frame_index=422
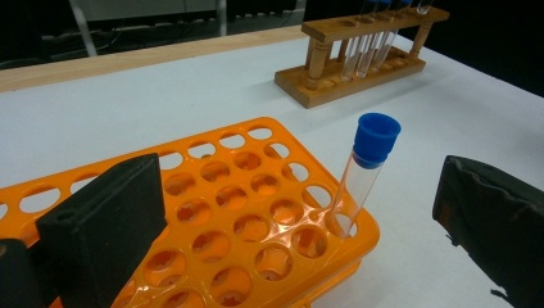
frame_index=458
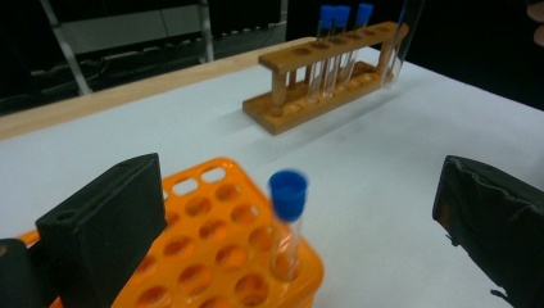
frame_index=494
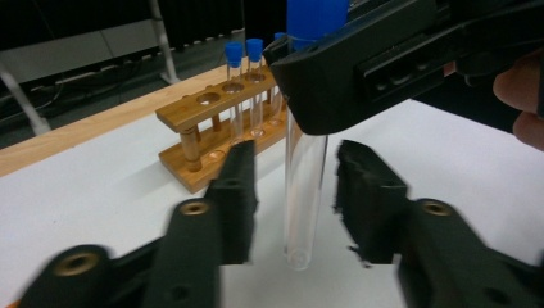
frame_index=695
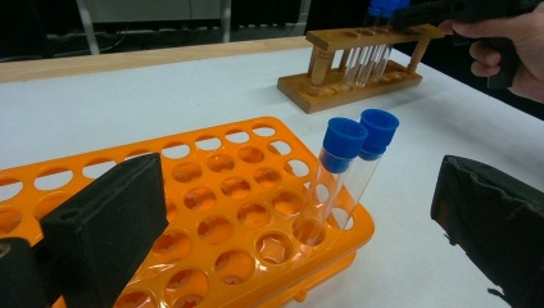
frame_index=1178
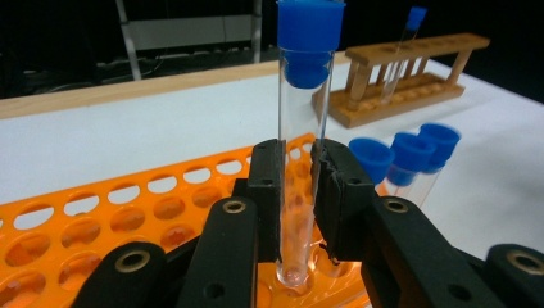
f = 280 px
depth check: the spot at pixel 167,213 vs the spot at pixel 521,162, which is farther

The spot at pixel 521,162.

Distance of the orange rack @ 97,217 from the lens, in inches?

6.1in.

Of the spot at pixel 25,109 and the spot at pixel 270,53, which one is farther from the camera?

The spot at pixel 270,53.

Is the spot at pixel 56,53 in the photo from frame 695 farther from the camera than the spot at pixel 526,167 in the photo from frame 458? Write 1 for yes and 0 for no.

1

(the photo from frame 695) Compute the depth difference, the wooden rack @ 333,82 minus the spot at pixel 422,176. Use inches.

3.7in.

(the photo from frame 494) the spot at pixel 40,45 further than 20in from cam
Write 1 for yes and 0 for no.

1

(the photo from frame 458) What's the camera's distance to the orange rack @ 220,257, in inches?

6.5in.

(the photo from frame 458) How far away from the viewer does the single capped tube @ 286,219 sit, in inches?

4.7in.

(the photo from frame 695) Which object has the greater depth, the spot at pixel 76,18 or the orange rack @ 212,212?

The spot at pixel 76,18.

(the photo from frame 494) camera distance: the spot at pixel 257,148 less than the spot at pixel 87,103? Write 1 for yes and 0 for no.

1

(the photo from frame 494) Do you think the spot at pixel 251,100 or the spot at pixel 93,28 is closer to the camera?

The spot at pixel 251,100.

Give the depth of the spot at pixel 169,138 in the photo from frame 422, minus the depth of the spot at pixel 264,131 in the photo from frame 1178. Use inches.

-2.3in.

